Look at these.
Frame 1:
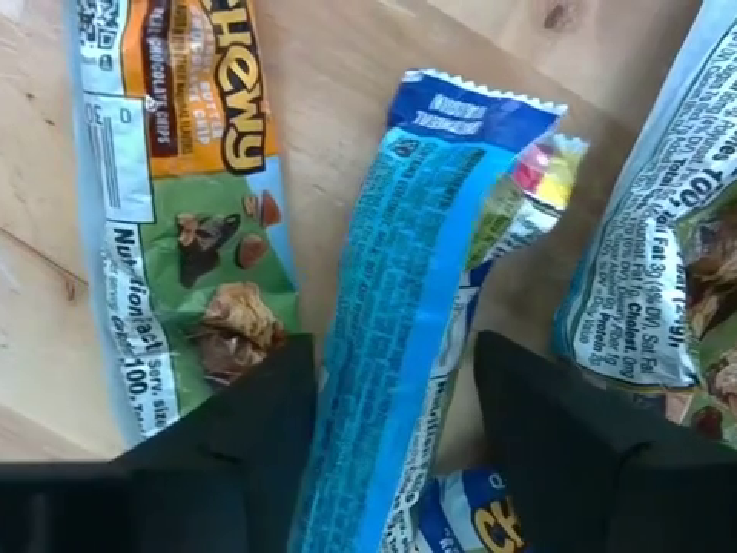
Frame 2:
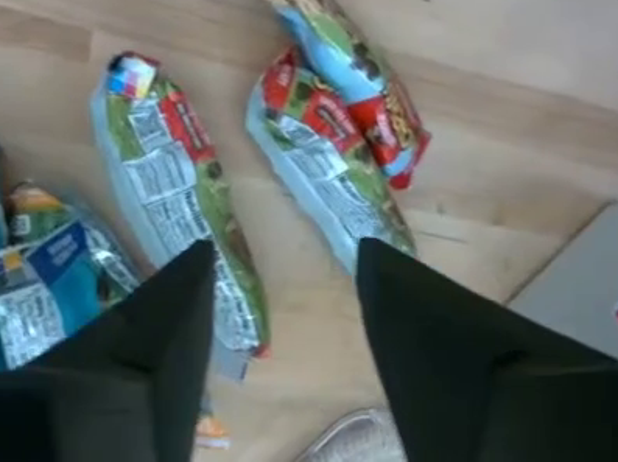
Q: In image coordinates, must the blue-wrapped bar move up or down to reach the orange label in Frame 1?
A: up
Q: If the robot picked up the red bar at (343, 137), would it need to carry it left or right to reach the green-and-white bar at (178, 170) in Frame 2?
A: left
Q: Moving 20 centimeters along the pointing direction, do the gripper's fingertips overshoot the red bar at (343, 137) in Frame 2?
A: yes
